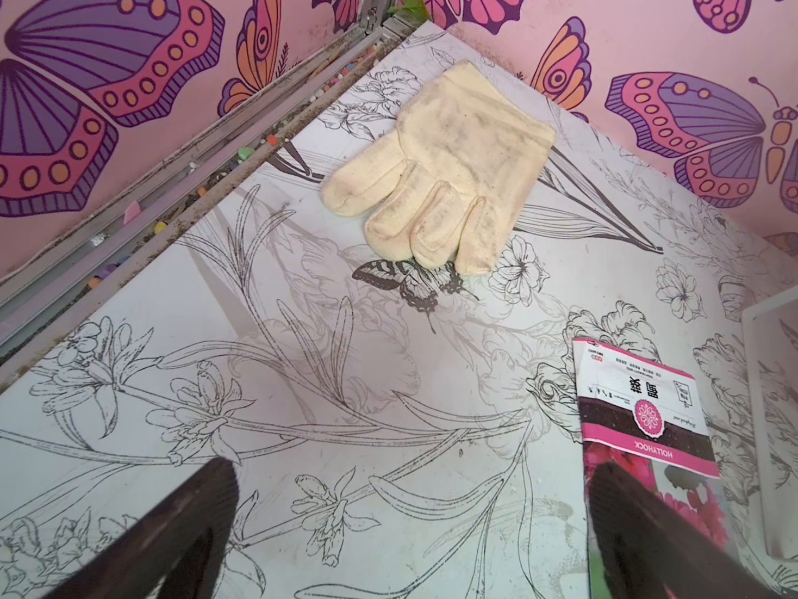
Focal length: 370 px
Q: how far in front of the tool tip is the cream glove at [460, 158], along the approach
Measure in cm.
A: The axial distance from the jaws to the cream glove at [460, 158] is 26.2 centimeters.
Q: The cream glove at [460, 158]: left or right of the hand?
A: To reach the cream glove at [460, 158], the hand has to go right.
